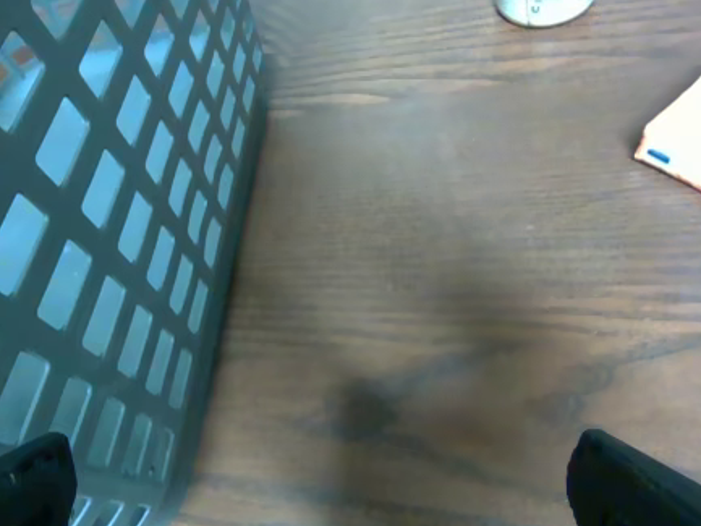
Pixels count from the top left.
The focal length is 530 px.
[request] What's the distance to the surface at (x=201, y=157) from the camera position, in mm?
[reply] 240 mm
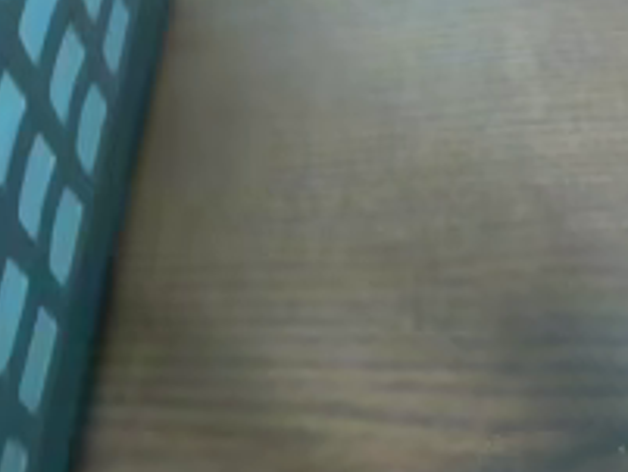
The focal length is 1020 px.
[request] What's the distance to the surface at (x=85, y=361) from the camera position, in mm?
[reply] 281 mm
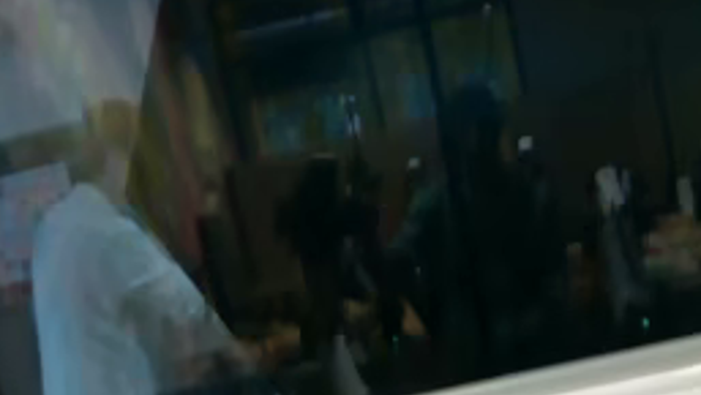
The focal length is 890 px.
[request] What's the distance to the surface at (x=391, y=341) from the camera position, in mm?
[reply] 700 mm
